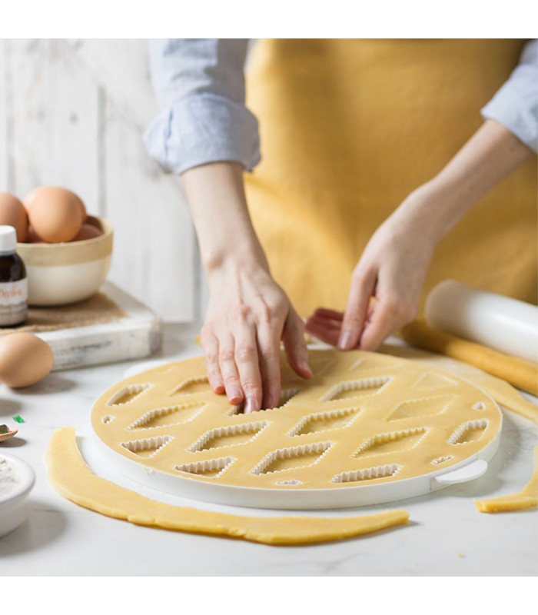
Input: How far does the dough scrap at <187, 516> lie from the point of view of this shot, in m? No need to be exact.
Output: 0.88
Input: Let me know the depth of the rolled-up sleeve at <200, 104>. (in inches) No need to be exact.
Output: 47
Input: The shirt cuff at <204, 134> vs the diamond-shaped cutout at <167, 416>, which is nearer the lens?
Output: diamond-shaped cutout
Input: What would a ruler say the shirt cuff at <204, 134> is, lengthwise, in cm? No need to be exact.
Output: 11
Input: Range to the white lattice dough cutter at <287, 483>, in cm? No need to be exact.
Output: 91
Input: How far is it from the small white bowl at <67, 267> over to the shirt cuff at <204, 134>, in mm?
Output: 183
